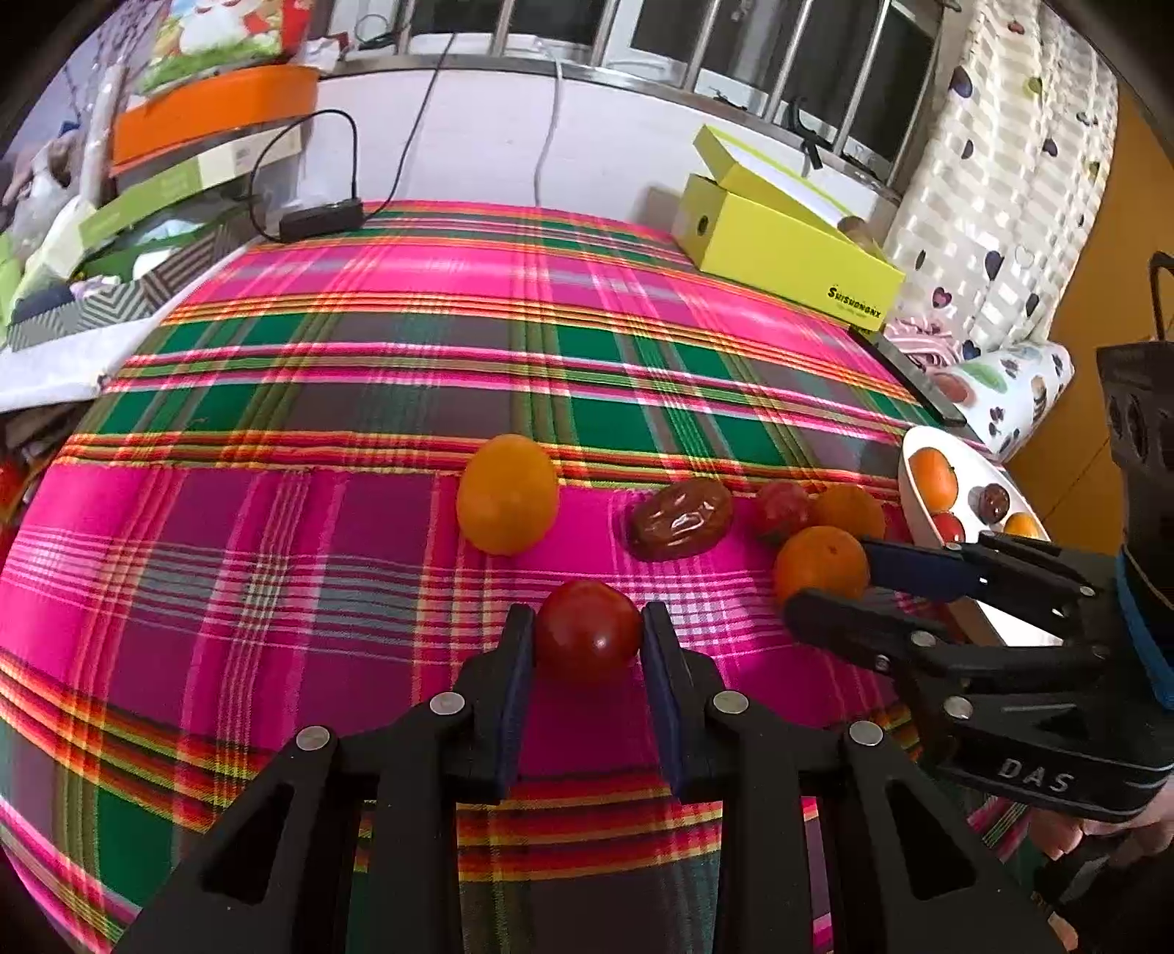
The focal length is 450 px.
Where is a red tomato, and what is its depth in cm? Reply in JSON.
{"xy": [588, 643], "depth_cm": 10.7}
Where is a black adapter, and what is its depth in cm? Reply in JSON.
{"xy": [320, 217], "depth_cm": 32.0}
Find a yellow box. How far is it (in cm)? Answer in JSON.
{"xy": [786, 243], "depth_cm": 39.2}
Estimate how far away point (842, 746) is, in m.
0.06
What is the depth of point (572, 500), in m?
0.17
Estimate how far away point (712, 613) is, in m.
0.15
